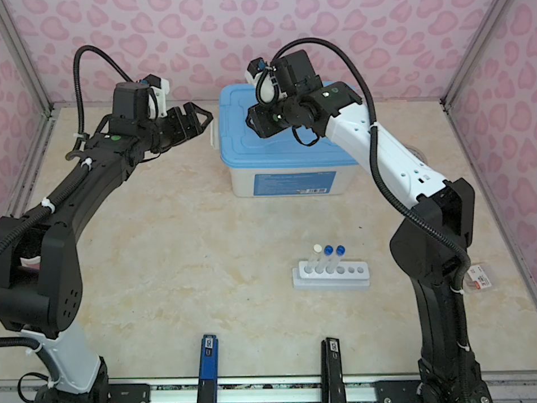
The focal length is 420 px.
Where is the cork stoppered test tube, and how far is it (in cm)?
(317, 248), 76.9 cm
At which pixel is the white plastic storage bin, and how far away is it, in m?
(322, 181), 0.956 m
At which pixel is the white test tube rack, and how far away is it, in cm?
(348, 274), 85.8 cm
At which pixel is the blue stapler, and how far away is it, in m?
(208, 381), 0.763 m
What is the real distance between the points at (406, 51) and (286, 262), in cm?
65.2
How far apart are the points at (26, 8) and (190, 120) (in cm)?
55.0
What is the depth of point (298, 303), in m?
0.868
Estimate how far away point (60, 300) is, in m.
0.476
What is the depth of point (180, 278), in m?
0.904
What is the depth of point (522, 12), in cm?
97.4
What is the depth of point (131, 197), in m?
1.031
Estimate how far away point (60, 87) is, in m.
1.223
